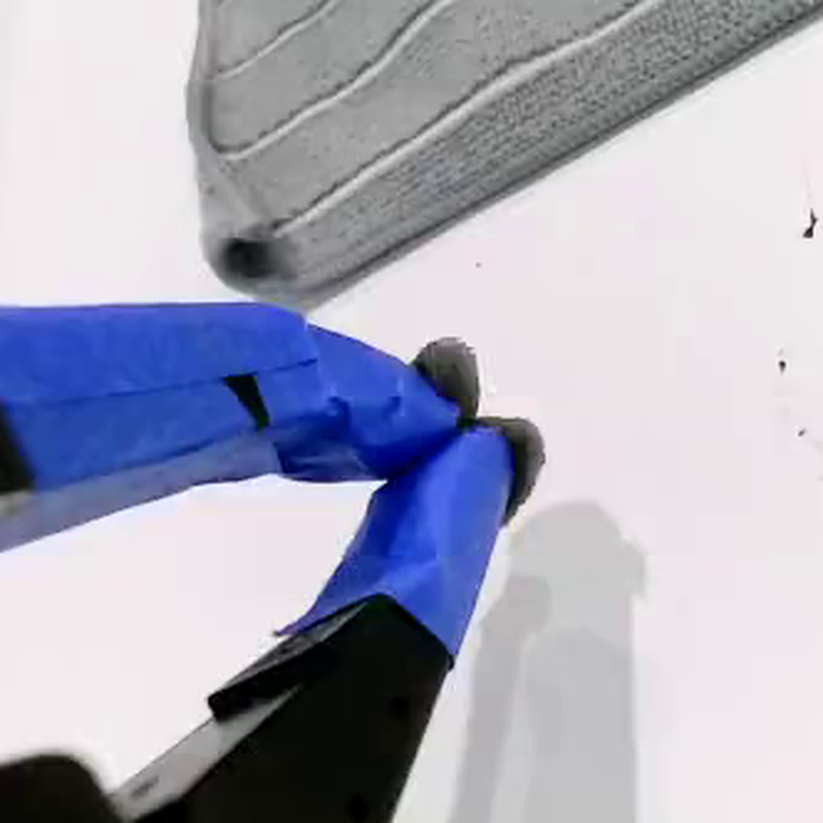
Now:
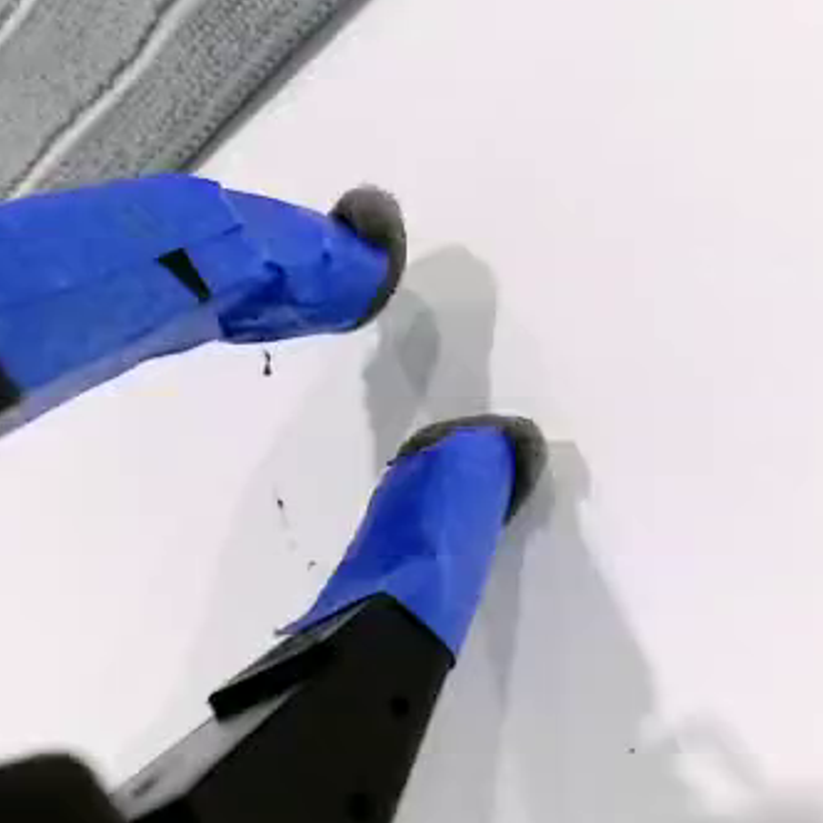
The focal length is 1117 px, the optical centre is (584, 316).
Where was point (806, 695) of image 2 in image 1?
out of view
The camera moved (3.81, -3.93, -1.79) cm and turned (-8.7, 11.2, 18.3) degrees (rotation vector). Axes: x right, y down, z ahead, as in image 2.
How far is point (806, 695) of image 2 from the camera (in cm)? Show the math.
Same point in image 1: out of view, so can't triangulate
Depth by eye ~ 12.8 cm
